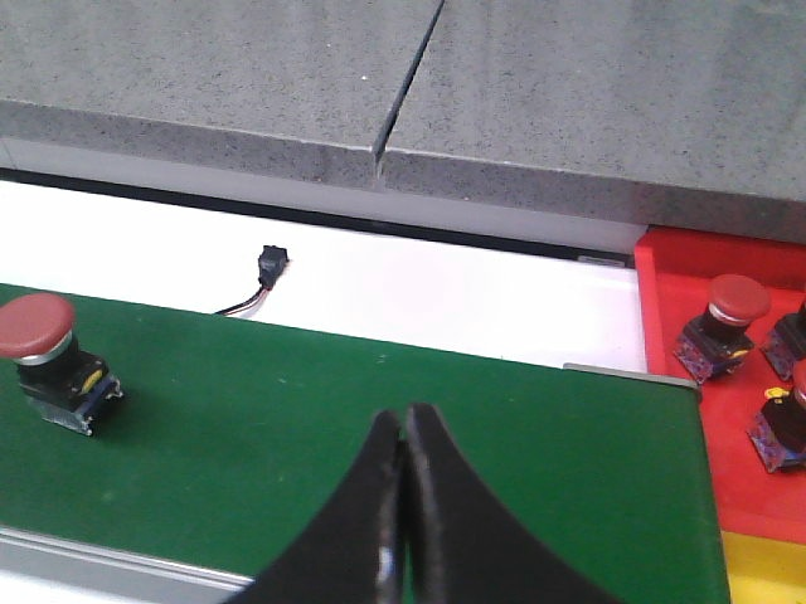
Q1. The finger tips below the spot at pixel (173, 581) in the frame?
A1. no

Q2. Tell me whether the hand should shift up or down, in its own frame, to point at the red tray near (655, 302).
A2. down

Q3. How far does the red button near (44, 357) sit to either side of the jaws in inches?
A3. 6.8 inches to the left

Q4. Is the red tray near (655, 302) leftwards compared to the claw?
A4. no

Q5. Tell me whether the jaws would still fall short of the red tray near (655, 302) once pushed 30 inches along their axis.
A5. no

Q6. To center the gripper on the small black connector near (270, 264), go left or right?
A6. left

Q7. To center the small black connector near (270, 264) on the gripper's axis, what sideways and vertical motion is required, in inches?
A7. 4.4 inches to the left; 3.5 inches down

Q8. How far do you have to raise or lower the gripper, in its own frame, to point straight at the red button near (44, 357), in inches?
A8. 2.5 inches down

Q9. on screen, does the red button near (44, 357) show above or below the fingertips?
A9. above

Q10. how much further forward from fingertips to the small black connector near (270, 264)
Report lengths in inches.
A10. 15.1 inches

